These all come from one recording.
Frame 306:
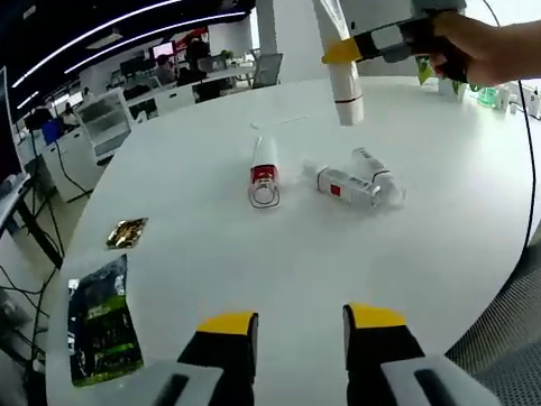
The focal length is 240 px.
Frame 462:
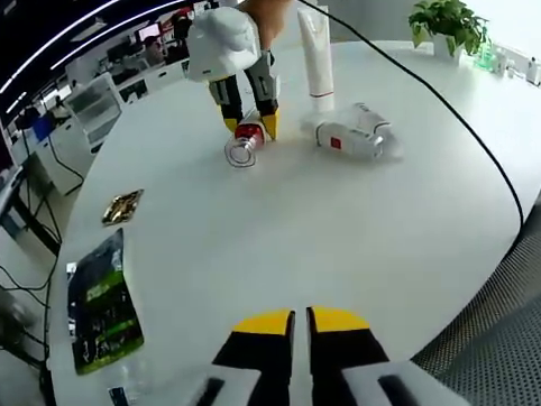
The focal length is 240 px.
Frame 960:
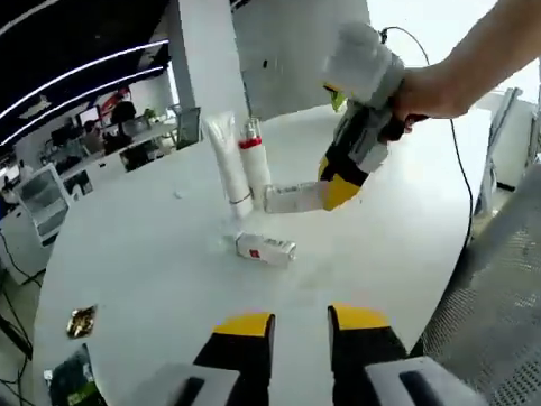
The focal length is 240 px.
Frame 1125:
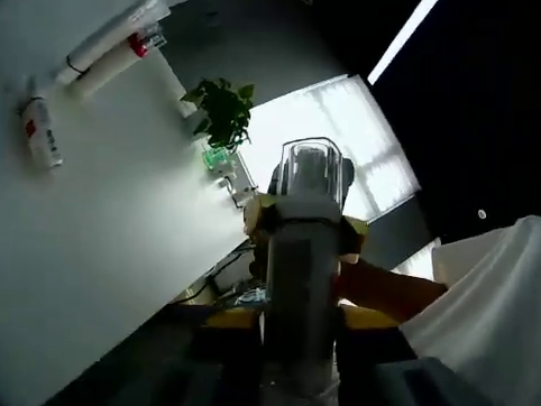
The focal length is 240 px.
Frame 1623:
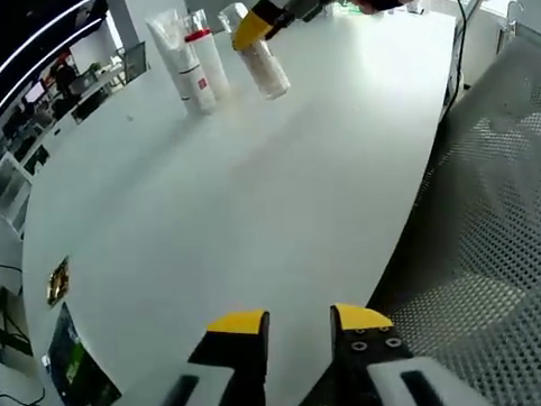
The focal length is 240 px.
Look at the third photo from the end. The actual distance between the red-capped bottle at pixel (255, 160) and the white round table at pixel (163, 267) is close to 23.9 cm.
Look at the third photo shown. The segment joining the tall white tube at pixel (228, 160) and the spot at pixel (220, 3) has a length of 318.1 cm.
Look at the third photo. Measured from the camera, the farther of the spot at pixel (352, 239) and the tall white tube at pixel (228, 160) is the tall white tube at pixel (228, 160).
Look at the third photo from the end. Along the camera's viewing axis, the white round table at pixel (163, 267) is 34.7 cm out.
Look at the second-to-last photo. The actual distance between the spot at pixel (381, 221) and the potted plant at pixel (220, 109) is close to 217.9 cm.
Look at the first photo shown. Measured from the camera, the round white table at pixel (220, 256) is 25.7 cm away.
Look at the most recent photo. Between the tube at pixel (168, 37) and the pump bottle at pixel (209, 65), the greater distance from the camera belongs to the pump bottle.
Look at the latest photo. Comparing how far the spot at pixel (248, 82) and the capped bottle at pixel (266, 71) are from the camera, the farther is the spot at pixel (248, 82).
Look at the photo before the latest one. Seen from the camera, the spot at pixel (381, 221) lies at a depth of 247.3 cm.
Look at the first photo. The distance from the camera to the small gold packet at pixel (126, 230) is 31.7 cm.
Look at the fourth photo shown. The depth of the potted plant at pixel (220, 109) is 100.8 cm.
